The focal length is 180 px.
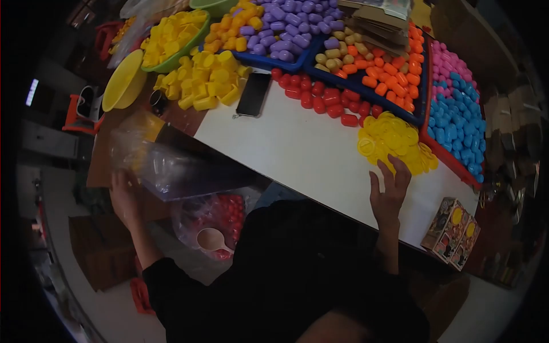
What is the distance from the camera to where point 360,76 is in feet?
1.570

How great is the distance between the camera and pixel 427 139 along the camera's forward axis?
369 millimetres

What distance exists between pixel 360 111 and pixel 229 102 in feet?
1.247

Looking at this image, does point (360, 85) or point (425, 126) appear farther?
point (360, 85)

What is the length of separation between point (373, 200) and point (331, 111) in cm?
25.8

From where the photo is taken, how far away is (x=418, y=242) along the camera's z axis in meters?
0.408

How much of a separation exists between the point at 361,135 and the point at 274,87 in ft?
0.943

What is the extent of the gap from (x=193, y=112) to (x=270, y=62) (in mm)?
296

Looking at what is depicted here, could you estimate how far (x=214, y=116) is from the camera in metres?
0.484

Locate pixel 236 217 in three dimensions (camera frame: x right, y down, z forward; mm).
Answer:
(-312, 294, 1048)

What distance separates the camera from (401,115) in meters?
0.395

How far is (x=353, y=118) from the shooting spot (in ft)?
1.431

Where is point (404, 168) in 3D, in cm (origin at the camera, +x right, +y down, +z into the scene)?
(21.7, -0.4, 27.2)

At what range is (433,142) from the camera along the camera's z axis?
14.44 inches

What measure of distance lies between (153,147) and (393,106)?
761 mm

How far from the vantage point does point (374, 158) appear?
43.3cm

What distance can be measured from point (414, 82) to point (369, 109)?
0.635 ft

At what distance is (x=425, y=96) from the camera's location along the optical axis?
0.367m

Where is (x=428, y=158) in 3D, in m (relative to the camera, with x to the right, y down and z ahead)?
(0.431, -0.037, 0.405)
